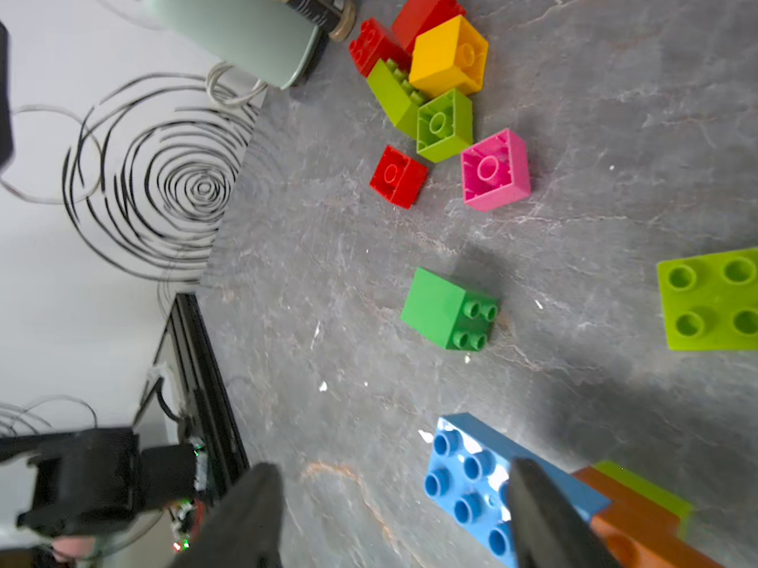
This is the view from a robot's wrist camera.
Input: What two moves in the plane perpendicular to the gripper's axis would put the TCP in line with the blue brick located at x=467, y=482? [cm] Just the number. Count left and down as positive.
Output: (-2.8, 5.2)
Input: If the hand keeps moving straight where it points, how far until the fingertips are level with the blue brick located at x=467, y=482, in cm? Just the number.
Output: 3.6
